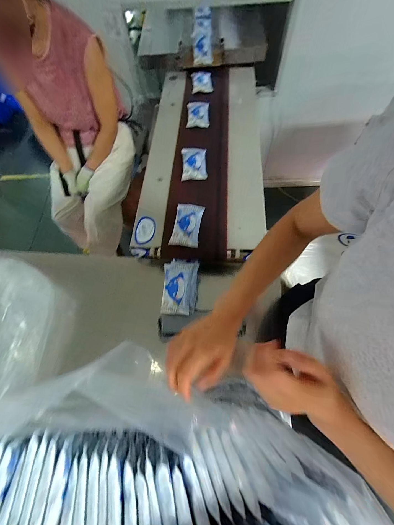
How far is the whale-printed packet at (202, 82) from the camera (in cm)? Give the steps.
Opposite edges: (191, 82), (212, 82)
Physical size ≈ 9.6 cm
Apparent size = 212 - 191 = 21 px
Focal length ≈ 220 px
Distance = focal length × physical size / apparent size = 220 × 9.6 / 21 = 100.6 cm
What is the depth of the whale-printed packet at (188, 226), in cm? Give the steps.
Opposite edges: (190, 204), (182, 246)
Physical size ≈ 13.6 cm
Apparent size = √((190 - 182)² + (246 - 204)²) = 43 px
Distance = focal length × physical size / apparent size = 220 × 13.6 / 43 = 69.6 cm
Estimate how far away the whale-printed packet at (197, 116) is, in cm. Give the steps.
Opposite edges: (198, 101), (198, 128)
Physical size ≈ 11.0 cm
Apparent size = 128 - 101 = 27 px
Distance = focal length × physical size / apparent size = 220 × 11.0 / 27 = 89.6 cm
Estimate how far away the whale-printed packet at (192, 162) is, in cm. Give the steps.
Opposite edges: (194, 147), (194, 180)
Physical size ≈ 12.0 cm
Apparent size = 180 - 147 = 33 px
Distance = focal length × physical size / apparent size = 220 × 12.0 / 33 = 80.0 cm
